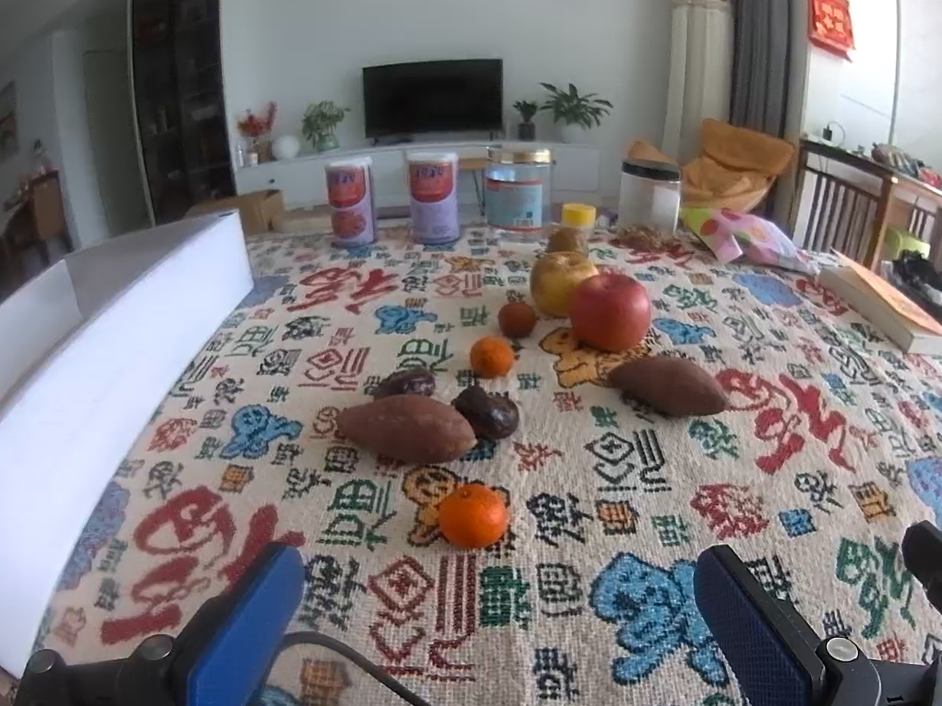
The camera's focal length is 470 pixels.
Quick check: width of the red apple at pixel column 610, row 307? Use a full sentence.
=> The physical width of the red apple at pixel column 610, row 307 comes out to 2.6 inches.
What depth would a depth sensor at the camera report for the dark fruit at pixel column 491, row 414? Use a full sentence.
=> Seen from the camera, the dark fruit at pixel column 491, row 414 lies at a depth of 11.0 inches.
